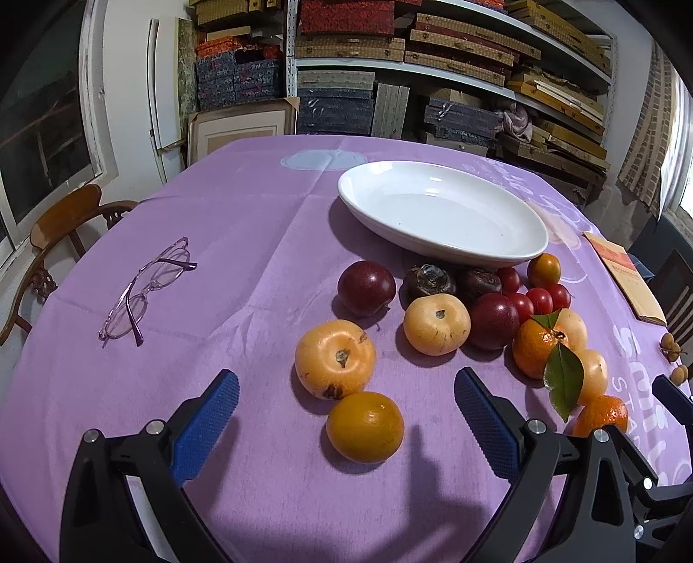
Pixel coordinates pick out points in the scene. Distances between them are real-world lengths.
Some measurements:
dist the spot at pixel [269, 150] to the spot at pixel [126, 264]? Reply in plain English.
Just about 0.424 m.

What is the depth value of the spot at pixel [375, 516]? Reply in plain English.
It's roughly 0.102 m from the lens.

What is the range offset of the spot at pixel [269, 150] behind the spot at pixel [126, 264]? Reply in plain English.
The gap is 0.293 m.

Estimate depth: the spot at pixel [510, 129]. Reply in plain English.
Somewhere near 1.093 m.

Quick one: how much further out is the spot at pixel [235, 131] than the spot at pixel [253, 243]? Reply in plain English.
by 0.868 m

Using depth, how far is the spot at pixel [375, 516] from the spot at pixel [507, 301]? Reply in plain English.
Approximately 0.162 m.

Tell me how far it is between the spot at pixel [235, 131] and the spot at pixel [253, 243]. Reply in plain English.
They're about 1.291 m apart.

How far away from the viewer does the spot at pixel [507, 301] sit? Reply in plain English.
It's roughly 0.166 m from the lens.

